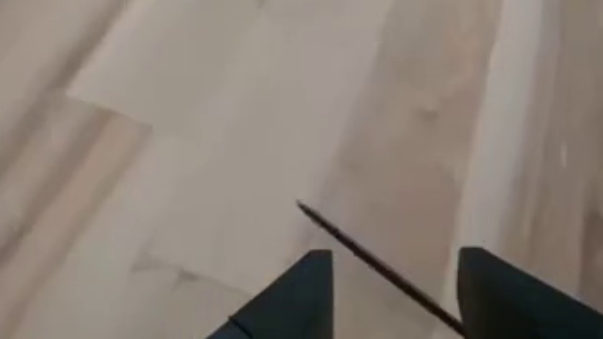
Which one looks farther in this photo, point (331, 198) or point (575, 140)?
point (575, 140)

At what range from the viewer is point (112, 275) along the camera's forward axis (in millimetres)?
162

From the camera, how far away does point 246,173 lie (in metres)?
0.18

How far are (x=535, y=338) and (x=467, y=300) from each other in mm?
26

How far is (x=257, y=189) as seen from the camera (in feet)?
0.59

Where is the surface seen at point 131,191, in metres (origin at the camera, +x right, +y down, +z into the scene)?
(-0.049, 0.006, 0.174)

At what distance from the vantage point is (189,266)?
0.17m

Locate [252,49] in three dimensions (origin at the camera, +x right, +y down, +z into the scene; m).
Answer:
(-0.017, -0.042, 0.206)

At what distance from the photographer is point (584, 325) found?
70 millimetres

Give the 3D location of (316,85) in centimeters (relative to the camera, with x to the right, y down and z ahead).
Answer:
(0.6, -2.9, 20.3)

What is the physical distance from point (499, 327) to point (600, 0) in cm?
22.0

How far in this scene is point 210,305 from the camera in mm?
161

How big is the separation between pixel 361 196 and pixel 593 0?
153 mm

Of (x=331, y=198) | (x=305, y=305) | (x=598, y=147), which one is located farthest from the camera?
(x=598, y=147)

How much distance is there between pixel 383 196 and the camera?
185 mm

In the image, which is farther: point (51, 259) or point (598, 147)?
point (598, 147)

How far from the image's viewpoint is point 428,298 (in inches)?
6.74

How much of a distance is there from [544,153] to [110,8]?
16.1 centimetres

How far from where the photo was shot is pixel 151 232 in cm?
16.9

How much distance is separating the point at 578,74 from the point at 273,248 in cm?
14.4

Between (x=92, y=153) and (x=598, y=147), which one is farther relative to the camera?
(x=598, y=147)

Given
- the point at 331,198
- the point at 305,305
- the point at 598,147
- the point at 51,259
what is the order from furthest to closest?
1. the point at 598,147
2. the point at 331,198
3. the point at 51,259
4. the point at 305,305

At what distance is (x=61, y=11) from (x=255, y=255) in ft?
0.35
